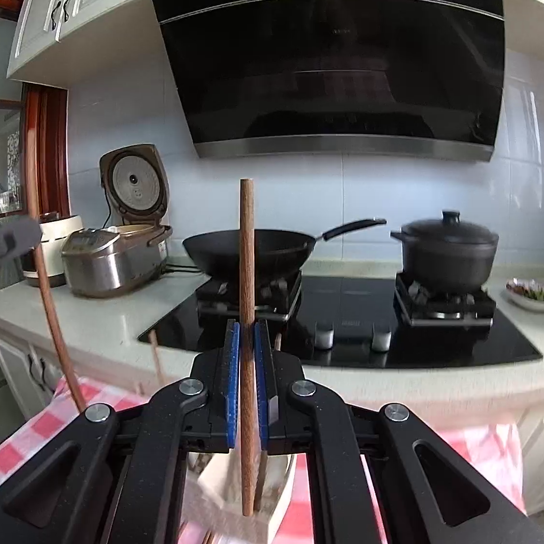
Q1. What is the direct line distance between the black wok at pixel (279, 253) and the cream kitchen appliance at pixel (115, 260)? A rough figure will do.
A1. The distance is about 46 cm.

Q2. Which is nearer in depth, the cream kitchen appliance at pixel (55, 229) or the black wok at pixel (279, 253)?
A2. The black wok is the nearer one.

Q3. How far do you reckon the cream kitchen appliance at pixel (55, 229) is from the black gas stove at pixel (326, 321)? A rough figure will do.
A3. 88 cm or so.

